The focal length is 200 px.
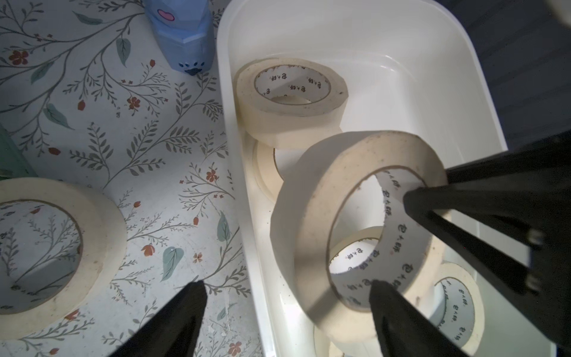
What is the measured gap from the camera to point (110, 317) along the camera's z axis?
19.5 cm

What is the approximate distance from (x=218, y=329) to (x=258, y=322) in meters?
0.09

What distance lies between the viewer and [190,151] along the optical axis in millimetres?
235

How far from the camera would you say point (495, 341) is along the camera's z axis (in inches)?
11.01

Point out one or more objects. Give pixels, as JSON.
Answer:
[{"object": "storage box", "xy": [242, 186]}, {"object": "art tape roll", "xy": [308, 201]}]

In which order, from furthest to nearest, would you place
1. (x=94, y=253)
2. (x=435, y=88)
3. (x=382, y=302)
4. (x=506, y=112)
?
(x=506, y=112) > (x=435, y=88) > (x=94, y=253) > (x=382, y=302)

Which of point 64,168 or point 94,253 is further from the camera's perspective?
point 64,168

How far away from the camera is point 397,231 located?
15.4 centimetres

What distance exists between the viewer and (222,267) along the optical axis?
0.23 m

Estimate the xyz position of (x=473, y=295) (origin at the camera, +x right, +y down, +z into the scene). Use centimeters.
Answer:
(25.2, 14.7, 26.6)

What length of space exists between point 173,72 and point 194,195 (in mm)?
142

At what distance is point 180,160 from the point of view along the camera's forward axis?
0.757 feet

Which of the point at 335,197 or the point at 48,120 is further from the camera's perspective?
the point at 48,120

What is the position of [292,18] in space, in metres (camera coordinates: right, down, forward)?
(0.008, -0.164, 0.220)

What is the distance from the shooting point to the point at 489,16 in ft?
1.16

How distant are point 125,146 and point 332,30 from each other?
0.28 meters

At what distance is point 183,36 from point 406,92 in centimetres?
33.4

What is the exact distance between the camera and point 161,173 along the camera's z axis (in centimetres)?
22.4
